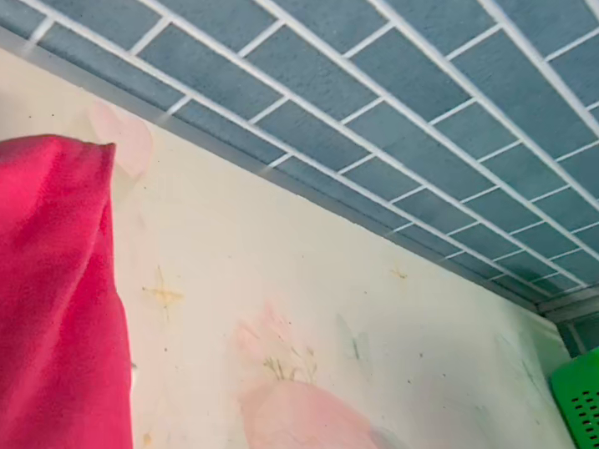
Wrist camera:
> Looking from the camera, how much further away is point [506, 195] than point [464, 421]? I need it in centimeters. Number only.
10.8
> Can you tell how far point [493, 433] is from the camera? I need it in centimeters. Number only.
61.6
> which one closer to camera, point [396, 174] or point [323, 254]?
point [323, 254]
